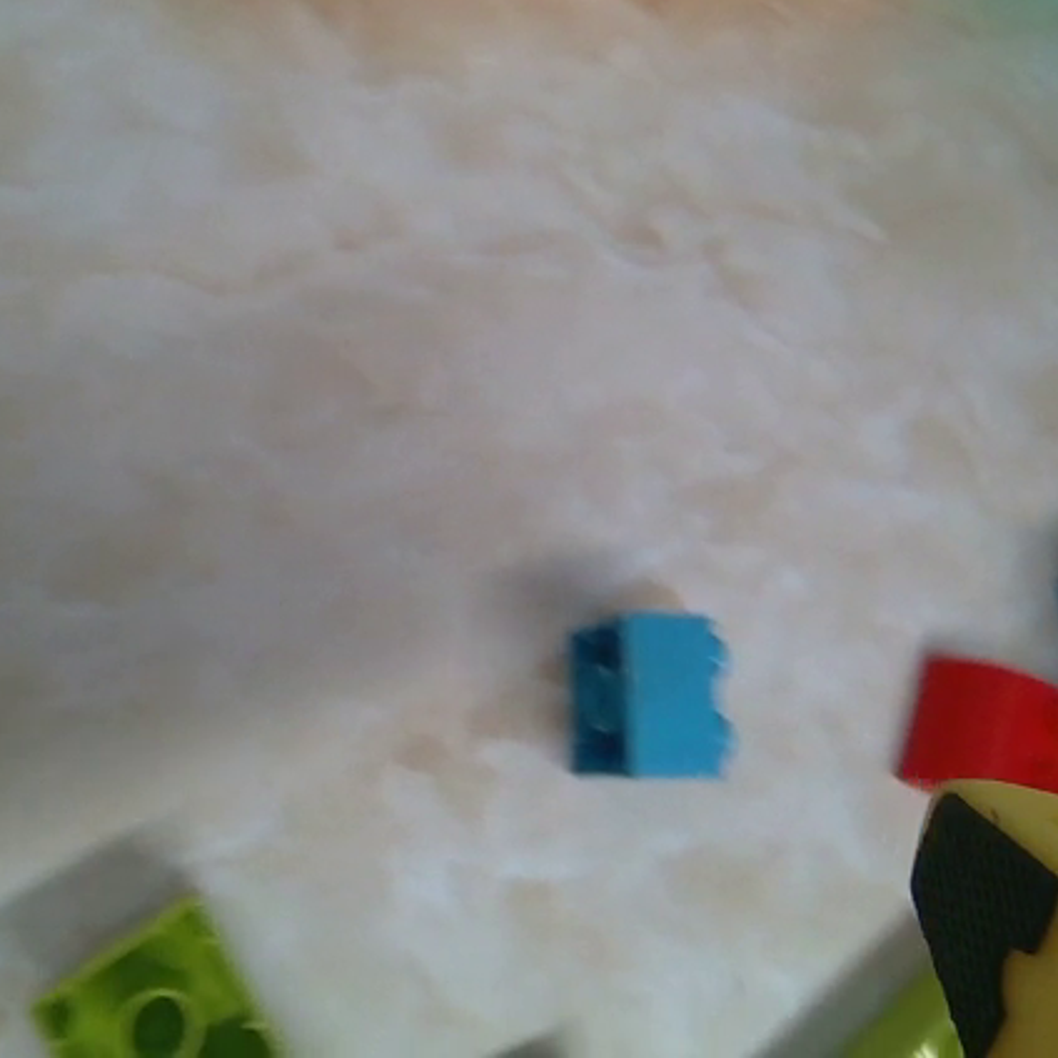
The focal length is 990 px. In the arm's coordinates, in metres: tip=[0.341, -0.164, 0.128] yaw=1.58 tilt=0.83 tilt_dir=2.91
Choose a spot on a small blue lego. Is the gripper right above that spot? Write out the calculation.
Small blue lego: pixel (647, 719)
Where the gripper would land: (290, 819)
Gap right in the image ~ 0.063 m
Gap up in the image ~ 0.018 m
Image right, in the arm's axes = (cos(yaw), sin(yaw)) = (cos(1.58), sin(1.58)) = (-0.009, 1.000)
Image up, in the arm's axes = (-sin(yaw), cos(yaw)) = (-1.000, -0.009)
Move = gap right * image right + gap up * image up = 0.063 * (-0.009, 1.000) + 0.018 * (-1.000, -0.009) = (-0.019, 0.063) m
New position = tip + move = (0.341, -0.164) + (-0.019, 0.063) = (0.322, -0.101) m
Distance to move = sqrt((-0.019)**2 + 0.063**2) = 0.066 m
Lined up (within 0.02 m)? 0.066 >= 0.02, so no
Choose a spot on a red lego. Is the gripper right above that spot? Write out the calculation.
Red lego: pixel (991, 722)
Where the gripper would land: (290, 819)
Gap right in the image ~ 0.156 m
Gap up in the image ~ 0.021 m
Image right, in the arm's axes = (cos(yaw), sin(yaw)) = (cos(1.58), sin(1.58)) = (-0.009, 1.000)
Image up, in the arm's axes = (-sin(yaw), cos(yaw)) = (-1.000, -0.009)
Move = gap right * image right + gap up * image up = 0.156 * (-0.009, 1.000) + 0.021 * (-1.000, -0.009) = (-0.022, 0.156) m
New position = tip + move = (0.341, -0.164) + (-0.022, 0.156) = (0.319, -0.008) m
Distance to move = sqrt((-0.022)**2 + 0.156**2) = 0.158 m
Lined up (within 0.02 m)? 0.158 >= 0.02, so no
